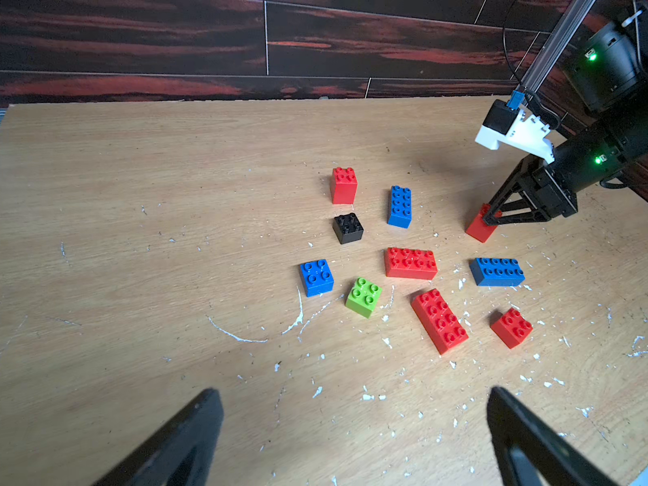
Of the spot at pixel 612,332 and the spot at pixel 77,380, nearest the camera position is the spot at pixel 77,380.
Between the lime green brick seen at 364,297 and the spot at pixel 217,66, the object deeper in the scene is the spot at pixel 217,66.
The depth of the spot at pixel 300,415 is 24.9 centimetres.
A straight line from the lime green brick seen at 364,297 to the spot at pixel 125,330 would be 23.9 centimetres long.
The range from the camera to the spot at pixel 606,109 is 25.7 centimetres.
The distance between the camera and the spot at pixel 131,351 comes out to 26.9 centimetres.
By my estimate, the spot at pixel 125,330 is 27.9 centimetres from the camera.
